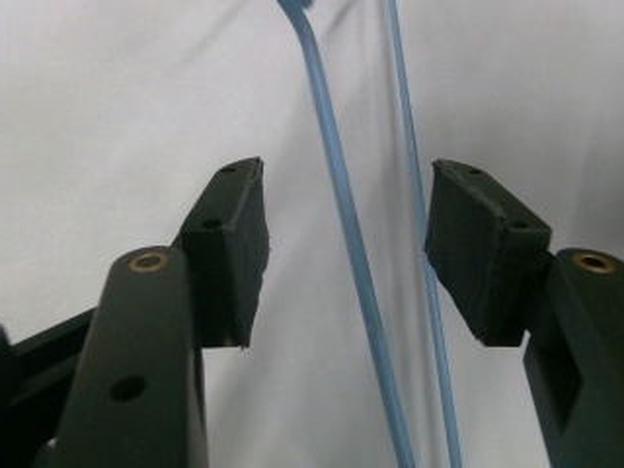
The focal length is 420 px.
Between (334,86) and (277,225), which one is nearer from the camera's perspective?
(277,225)

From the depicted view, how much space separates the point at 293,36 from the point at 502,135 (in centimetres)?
12.9

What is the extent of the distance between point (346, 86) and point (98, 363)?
19.5cm

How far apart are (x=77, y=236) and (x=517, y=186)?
8.38 inches

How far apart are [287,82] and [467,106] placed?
105 mm

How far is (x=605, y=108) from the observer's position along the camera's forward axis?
27.3cm

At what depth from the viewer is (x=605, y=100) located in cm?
27.6

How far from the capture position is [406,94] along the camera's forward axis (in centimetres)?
23.0

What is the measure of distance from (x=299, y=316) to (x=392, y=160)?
0.093 metres

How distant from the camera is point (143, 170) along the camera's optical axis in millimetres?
176

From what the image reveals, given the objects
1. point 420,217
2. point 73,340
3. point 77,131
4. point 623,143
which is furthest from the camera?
point 623,143

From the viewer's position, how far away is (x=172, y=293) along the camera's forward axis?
0.235 feet

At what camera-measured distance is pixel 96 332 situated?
63 millimetres

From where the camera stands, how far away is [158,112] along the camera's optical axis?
0.615ft

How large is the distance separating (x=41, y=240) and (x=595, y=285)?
170mm

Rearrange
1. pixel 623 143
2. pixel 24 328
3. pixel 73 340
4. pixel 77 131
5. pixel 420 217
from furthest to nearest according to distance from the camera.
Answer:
1. pixel 623 143
2. pixel 420 217
3. pixel 77 131
4. pixel 24 328
5. pixel 73 340

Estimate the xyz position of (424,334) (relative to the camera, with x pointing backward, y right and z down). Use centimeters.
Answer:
(-18.0, 4.8, 4.3)

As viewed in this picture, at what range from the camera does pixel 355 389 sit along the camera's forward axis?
164 millimetres

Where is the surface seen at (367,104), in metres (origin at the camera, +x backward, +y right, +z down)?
(-0.220, 0.029, -0.068)

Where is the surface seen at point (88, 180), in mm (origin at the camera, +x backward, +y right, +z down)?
(-168, -88, -21)

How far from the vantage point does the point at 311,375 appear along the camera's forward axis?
16.2cm

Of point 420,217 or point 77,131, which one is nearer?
point 77,131

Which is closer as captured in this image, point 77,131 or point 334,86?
point 77,131
